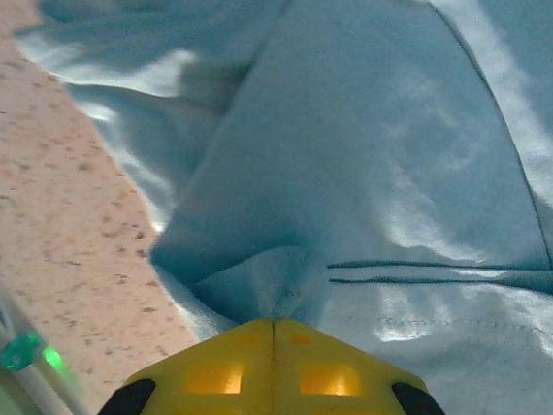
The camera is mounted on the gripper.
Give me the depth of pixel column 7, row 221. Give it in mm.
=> roughly 144 millimeters
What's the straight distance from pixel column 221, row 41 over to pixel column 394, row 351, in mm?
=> roughly 116 millimeters
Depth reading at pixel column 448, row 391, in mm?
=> roughly 139 millimeters
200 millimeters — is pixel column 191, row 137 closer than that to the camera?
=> yes
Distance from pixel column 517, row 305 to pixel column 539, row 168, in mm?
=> roughly 45 millimeters
